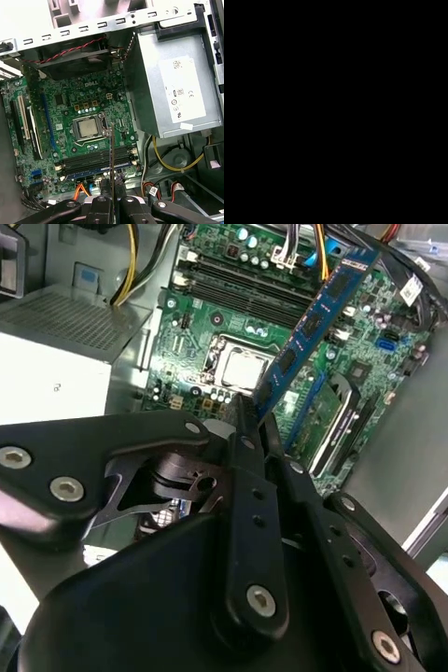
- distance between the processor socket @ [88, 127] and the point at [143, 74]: 0.164 meters
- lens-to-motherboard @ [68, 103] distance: 0.363 meters
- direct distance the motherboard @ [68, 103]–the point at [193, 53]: 0.234 meters
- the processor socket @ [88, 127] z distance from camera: 0.360 meters
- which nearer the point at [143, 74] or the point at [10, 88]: the point at [143, 74]
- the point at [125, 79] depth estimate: 0.377 meters
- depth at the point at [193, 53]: 0.234 meters
